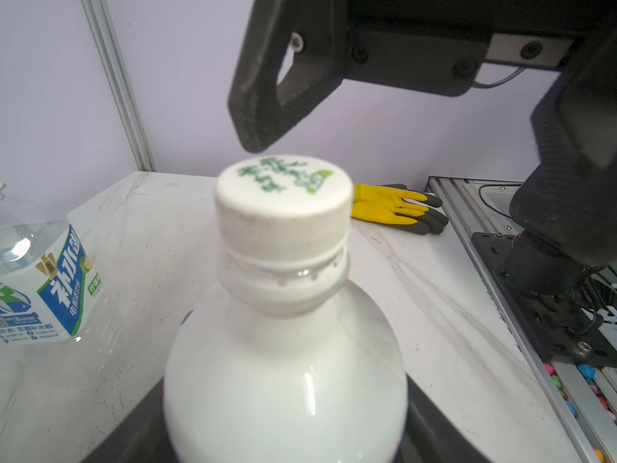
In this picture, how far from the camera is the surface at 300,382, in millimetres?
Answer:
61 mm.
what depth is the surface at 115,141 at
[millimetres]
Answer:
587 mm.
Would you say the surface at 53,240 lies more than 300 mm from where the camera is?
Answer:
Nope.
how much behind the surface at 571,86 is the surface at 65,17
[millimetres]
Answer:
367 mm.
